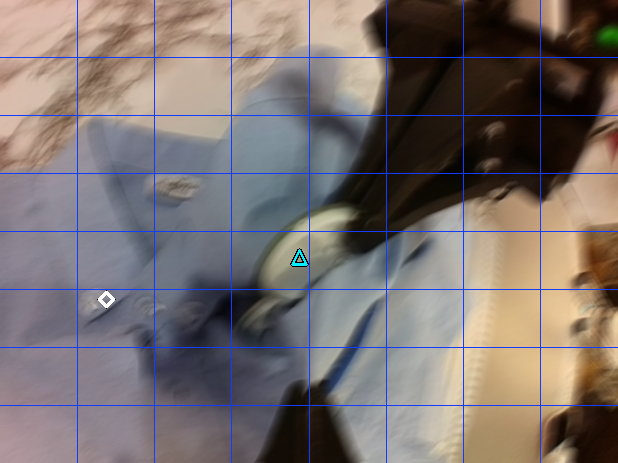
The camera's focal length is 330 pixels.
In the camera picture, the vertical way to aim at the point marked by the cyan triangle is up.
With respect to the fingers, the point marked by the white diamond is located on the left.
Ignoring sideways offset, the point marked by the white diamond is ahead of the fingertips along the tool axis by 0.06 m.
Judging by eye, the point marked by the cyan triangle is 0.10 m from the camera.
